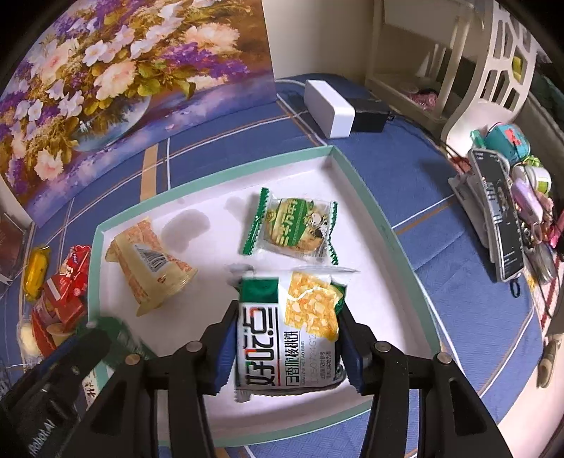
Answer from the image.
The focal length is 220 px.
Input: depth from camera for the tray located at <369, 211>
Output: around 18.7 centimeters
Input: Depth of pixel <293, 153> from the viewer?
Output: around 20.5 centimeters
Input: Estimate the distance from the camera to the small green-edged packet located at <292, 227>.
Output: around 17.6 centimeters
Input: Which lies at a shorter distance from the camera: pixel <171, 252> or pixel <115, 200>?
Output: pixel <171, 252>
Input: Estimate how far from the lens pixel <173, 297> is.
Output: around 17.6 centimeters
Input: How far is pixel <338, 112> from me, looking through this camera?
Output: around 21.8 centimeters
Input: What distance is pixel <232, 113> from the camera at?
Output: around 30.1 centimeters
